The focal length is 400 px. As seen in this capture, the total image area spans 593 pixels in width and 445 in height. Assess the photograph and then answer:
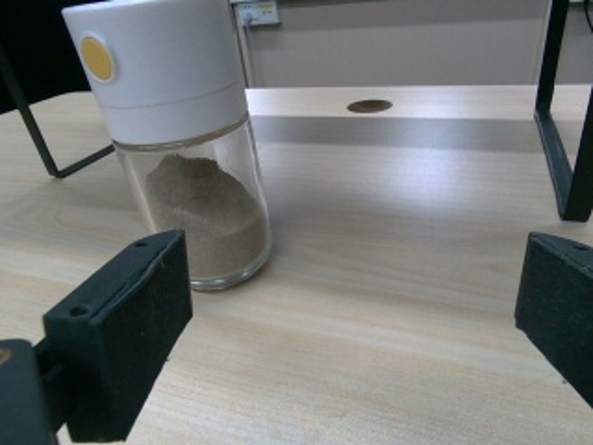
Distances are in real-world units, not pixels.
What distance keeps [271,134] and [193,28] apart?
12.40 inches

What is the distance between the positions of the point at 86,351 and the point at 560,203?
0.33m

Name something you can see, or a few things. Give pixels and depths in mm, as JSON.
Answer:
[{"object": "jar", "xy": [184, 139], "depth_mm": 209}]

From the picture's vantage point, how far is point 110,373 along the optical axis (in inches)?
2.61

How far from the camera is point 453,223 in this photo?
29.5 centimetres

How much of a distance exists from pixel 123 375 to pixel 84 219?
33.3 centimetres

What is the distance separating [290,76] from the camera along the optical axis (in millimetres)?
1696

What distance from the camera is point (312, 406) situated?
183mm

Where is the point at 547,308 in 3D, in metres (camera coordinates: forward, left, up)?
(0.085, -0.055, -0.019)

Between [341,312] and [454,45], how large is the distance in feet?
4.68

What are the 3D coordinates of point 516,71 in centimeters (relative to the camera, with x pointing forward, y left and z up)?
(133.9, -75.4, 51.8)

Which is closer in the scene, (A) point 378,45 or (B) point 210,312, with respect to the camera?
(B) point 210,312

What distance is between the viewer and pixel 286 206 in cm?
34.3

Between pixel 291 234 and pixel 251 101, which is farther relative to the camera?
pixel 251 101

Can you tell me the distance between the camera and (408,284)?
244mm

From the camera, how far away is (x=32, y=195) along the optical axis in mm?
418

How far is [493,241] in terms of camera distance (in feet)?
0.89

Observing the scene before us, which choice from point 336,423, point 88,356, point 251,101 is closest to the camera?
point 88,356
